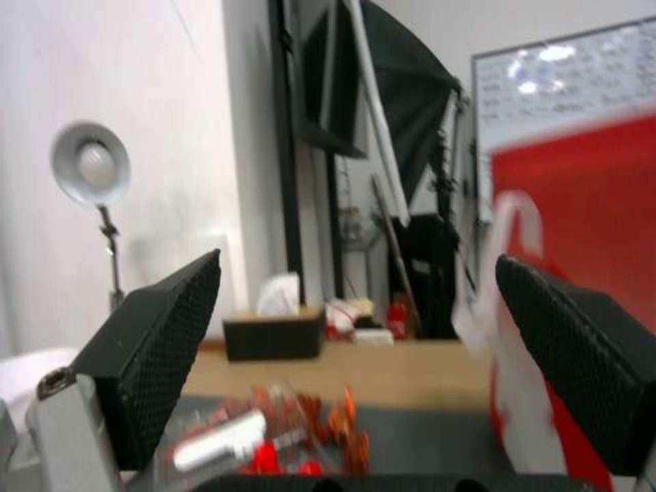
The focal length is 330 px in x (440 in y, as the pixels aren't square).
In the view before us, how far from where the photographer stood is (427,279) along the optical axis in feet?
8.79

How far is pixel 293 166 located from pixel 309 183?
233 mm

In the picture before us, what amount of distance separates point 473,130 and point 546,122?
444mm

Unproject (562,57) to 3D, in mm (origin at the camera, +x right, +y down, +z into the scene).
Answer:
(1511, -917, 2124)

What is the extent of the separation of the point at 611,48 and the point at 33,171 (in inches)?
117.06

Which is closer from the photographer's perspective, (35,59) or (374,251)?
(35,59)

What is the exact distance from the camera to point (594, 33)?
2063mm

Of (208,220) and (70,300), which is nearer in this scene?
(208,220)

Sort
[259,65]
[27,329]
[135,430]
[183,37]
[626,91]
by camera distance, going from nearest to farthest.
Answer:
[135,430]
[183,37]
[259,65]
[27,329]
[626,91]

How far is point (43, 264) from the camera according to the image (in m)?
1.07

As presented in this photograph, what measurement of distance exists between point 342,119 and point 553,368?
3.772 ft

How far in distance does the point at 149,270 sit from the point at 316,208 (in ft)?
1.90

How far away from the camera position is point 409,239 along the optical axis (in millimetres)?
2735

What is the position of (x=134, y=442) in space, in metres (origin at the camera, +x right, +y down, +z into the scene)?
(-0.042, 0.032, 0.072)

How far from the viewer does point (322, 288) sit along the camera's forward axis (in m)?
1.30

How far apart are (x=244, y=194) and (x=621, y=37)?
2468 mm

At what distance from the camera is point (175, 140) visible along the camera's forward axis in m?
0.88

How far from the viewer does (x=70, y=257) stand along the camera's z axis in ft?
3.40

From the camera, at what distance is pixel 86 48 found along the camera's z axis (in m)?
0.95

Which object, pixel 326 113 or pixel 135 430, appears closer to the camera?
pixel 135 430

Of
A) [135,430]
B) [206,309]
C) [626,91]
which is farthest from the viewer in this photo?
[626,91]

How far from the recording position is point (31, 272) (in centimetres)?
109.6

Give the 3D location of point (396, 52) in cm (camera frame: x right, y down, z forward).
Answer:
(25.5, -54.7, 124.4)
